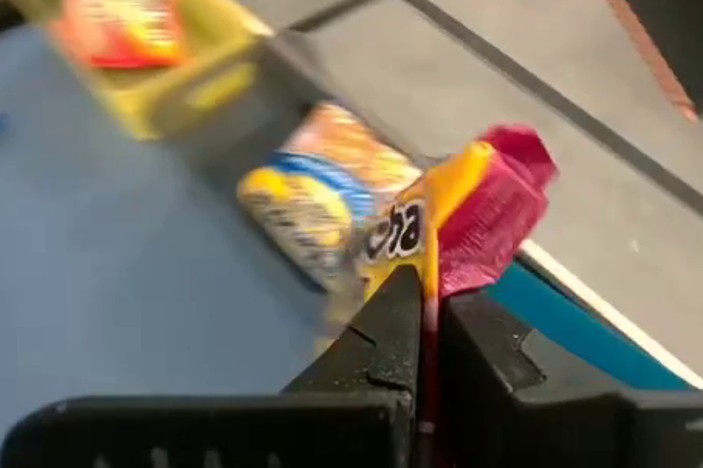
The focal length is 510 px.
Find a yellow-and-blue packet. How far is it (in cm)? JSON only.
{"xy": [335, 172], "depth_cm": 35.2}
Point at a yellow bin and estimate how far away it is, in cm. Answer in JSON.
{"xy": [160, 99], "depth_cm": 33.8}
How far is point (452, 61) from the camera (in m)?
1.711
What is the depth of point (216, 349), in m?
0.330
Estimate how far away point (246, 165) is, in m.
0.406
